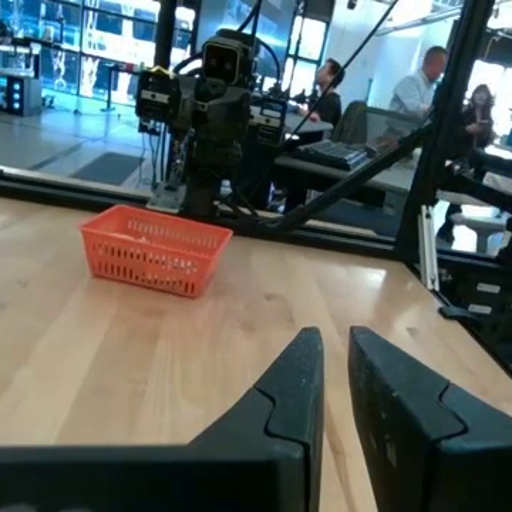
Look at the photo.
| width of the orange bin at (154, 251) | 14.3 centimetres |
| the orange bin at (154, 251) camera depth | 48.2 centimetres |
